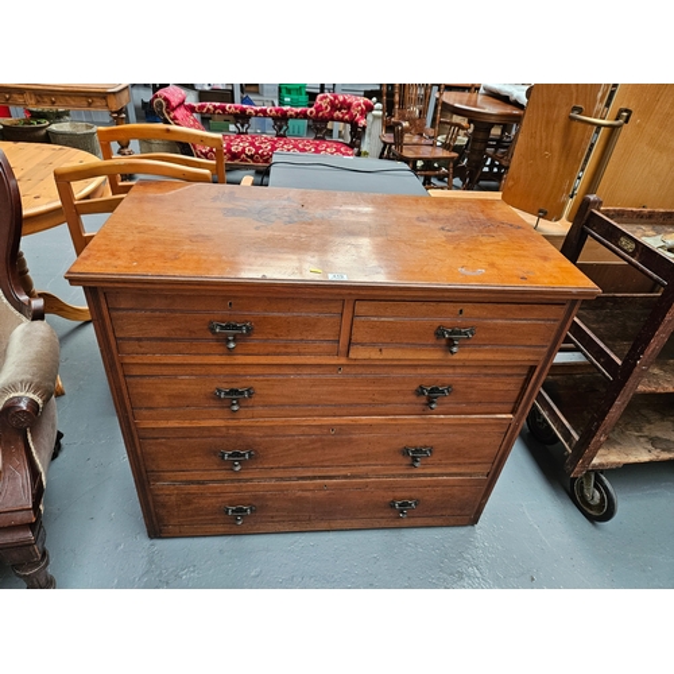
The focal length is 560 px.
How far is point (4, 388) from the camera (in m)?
1.244
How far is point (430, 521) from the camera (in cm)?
177.4
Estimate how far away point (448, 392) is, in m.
1.432
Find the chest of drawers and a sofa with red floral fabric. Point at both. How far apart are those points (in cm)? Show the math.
Chest of drawers: at (318, 352), depth ~ 132.4 cm
Sofa with red floral fabric: at (278, 115), depth ~ 403.7 cm
Gap across the image ~ 169.2 cm
Depth gap = 403.7 - 132.4 = 271.3 cm
Total distance = sqrt(gap across the image**2 + depth gap**2) = sqrt(169.2**2 + 271.3**2) = 319.7 cm
